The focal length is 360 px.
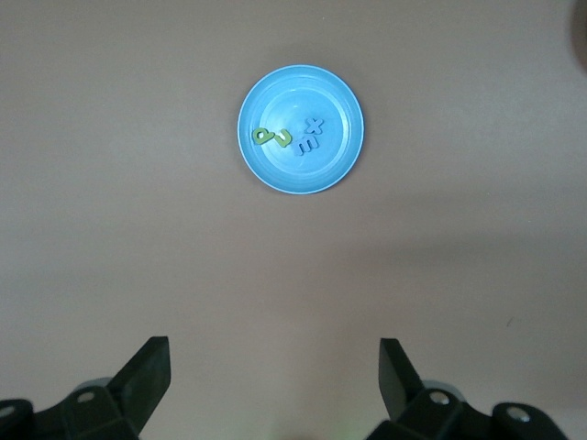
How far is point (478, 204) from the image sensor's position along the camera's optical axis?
0.59 meters

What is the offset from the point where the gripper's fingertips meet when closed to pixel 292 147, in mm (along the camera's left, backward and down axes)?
(-3, -419, -188)

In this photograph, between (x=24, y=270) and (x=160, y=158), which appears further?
(x=24, y=270)

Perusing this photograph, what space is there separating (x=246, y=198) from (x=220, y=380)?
1.157 feet

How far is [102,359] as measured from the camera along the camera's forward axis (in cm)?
67.8

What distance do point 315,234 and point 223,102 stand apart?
0.880 ft

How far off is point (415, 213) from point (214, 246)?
0.35 meters

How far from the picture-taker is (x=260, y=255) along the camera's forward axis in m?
0.62

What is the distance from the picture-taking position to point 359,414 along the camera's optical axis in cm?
66.8

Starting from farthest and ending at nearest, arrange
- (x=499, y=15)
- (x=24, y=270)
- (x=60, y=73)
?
1. (x=24, y=270)
2. (x=60, y=73)
3. (x=499, y=15)

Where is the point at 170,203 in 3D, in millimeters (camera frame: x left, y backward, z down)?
(220, -617, -36)

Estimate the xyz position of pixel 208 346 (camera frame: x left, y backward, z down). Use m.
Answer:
(0.164, -0.661, 0.229)

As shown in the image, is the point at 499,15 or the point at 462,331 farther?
the point at 462,331

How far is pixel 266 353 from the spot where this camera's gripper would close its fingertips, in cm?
52.5

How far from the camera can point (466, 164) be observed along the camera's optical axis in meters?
0.58

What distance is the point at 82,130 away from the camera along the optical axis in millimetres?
603

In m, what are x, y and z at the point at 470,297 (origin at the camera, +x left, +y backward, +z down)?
(-0.305, -0.618, 0.129)

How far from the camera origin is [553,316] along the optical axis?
61.6 centimetres

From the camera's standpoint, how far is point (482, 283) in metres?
0.61

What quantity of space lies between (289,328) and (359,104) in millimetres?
406

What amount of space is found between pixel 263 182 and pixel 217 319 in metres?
0.26

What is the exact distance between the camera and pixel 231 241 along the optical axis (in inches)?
24.52

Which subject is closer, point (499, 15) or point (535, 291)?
point (499, 15)

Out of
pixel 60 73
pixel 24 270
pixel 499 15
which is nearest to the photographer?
pixel 499 15

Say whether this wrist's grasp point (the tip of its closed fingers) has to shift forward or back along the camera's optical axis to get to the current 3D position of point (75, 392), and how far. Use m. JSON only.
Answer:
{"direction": "back", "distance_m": 0.061}

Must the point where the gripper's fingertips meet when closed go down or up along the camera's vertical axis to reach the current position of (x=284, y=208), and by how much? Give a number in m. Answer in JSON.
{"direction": "up", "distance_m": 0.088}

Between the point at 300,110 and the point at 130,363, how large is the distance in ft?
1.67
